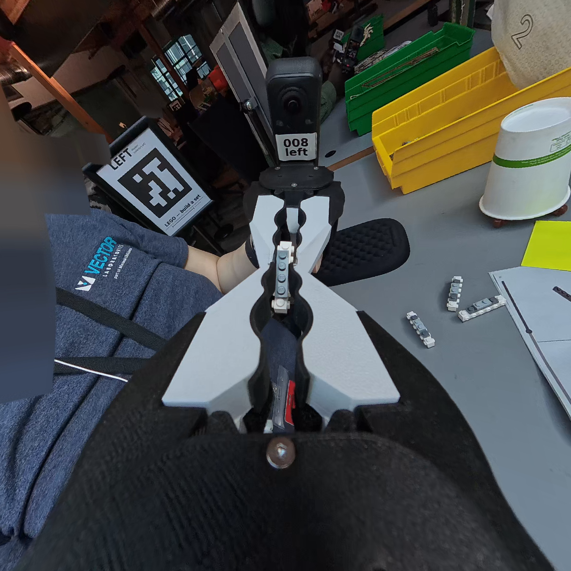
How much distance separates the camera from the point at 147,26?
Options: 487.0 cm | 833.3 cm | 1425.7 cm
487.0 cm
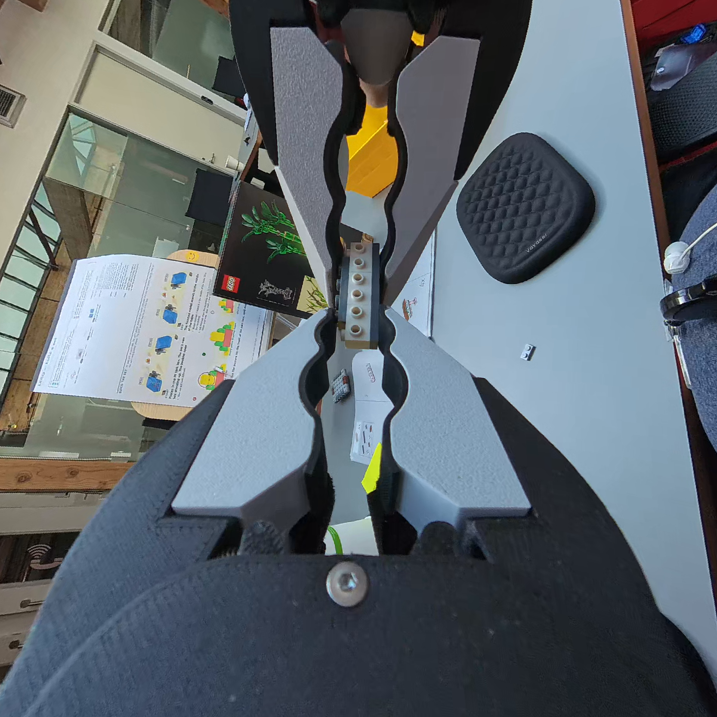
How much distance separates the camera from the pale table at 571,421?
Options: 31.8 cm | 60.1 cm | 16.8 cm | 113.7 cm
31.8 cm
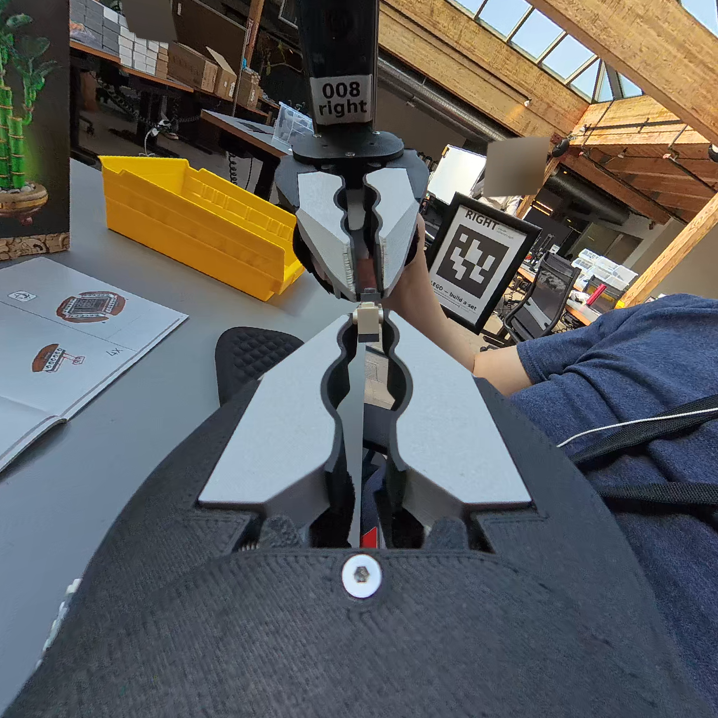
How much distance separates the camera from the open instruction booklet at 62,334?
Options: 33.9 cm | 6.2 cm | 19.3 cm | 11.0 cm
33.9 cm
